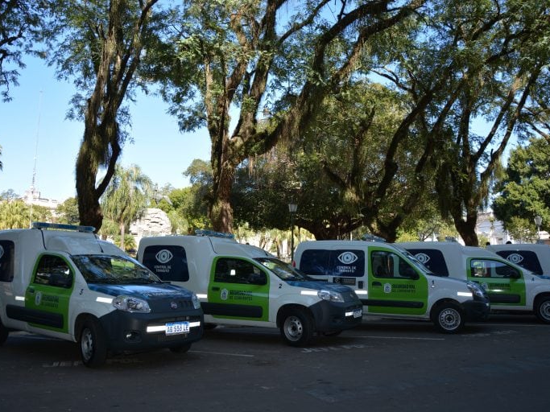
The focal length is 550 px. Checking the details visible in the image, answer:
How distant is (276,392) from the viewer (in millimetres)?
6676

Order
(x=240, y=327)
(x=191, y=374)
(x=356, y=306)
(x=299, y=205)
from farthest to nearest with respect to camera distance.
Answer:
(x=299, y=205), (x=240, y=327), (x=356, y=306), (x=191, y=374)

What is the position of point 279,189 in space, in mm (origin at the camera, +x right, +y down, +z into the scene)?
(229, -936, 31390)

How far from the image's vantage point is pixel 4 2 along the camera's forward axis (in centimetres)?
1414

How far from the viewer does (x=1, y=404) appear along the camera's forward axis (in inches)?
240

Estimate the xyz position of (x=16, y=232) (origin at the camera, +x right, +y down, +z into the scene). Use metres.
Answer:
(-4.68, 0.47, 10.06)

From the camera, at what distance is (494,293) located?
45.7 feet

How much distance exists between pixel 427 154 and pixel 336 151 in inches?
155

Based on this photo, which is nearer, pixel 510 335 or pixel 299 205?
pixel 510 335

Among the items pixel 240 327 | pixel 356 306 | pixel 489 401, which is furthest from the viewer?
pixel 240 327

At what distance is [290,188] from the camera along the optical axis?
30.9 m

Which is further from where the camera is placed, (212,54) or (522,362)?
(212,54)

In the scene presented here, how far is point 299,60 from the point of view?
15.7 metres

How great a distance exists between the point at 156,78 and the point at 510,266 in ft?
38.5

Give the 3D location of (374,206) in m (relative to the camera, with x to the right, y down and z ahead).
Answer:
(3.88, 0.02, 21.67)

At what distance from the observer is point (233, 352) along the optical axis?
9738mm

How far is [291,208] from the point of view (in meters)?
25.0

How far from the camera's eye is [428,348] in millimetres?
10103

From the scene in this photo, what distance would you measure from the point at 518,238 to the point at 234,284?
55.6 m

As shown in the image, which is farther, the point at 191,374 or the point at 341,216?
the point at 341,216

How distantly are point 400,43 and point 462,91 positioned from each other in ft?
9.17

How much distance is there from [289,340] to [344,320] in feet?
3.56

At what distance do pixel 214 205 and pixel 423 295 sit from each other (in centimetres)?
651
